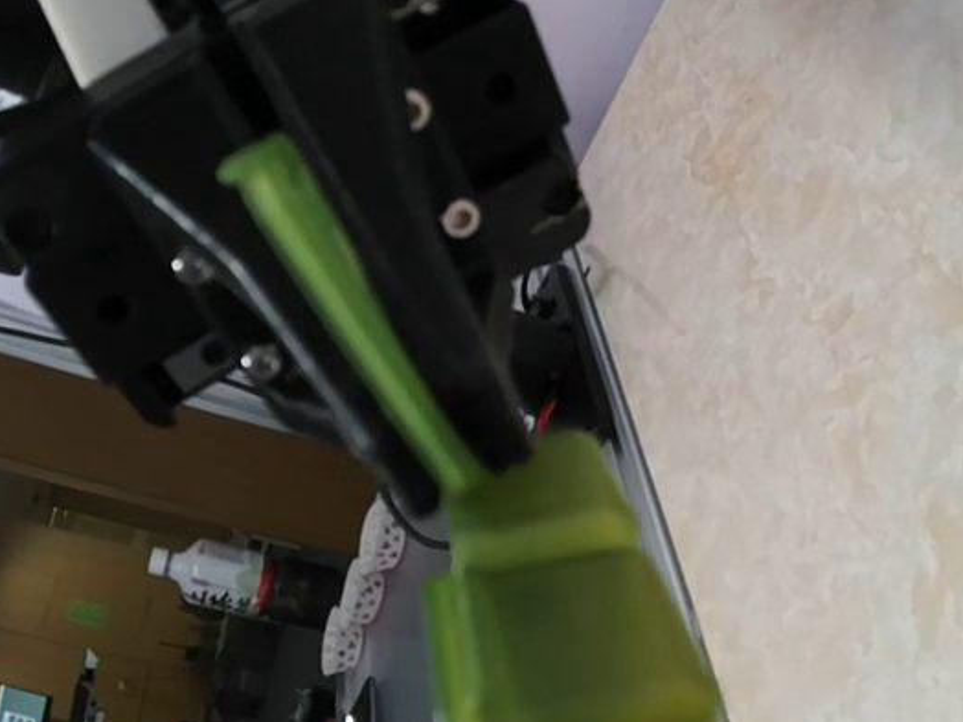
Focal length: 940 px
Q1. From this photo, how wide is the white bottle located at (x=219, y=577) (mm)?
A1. 71 mm

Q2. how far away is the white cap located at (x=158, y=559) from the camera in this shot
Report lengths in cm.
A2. 97.7 cm

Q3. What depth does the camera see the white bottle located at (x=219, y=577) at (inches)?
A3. 38.7 in

